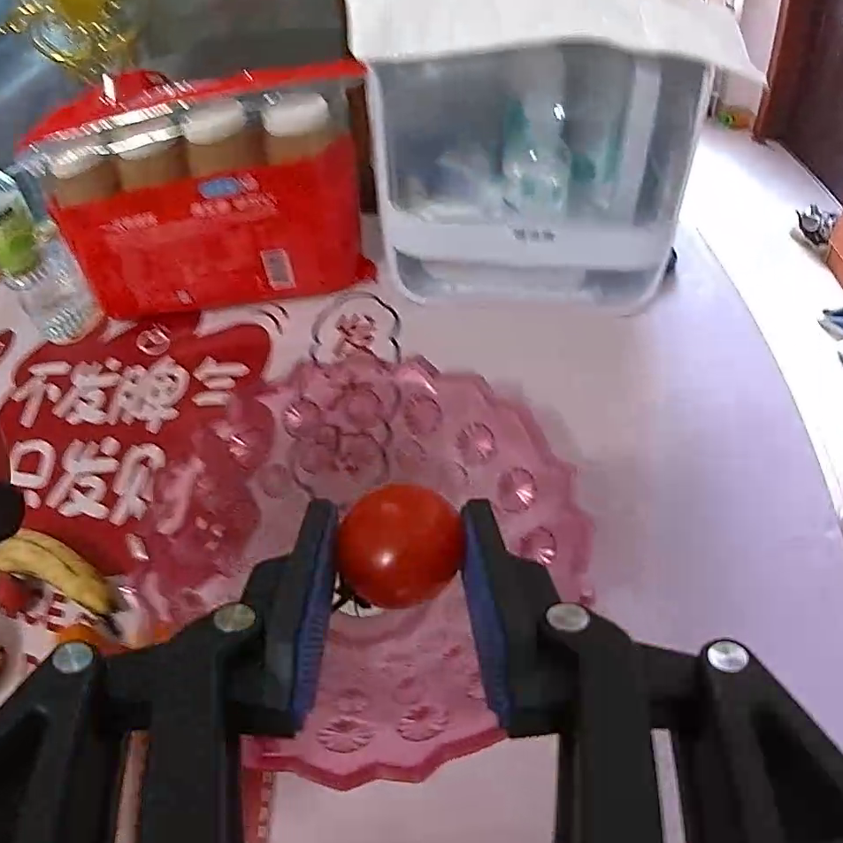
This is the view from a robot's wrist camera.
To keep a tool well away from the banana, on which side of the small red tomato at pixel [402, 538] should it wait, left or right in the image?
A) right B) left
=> A) right
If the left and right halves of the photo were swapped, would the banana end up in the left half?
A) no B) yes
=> A) no
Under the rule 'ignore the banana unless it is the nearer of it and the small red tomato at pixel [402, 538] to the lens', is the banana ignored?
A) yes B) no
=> A) yes
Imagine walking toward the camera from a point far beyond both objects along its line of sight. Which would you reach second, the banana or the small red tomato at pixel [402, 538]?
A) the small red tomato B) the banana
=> A) the small red tomato
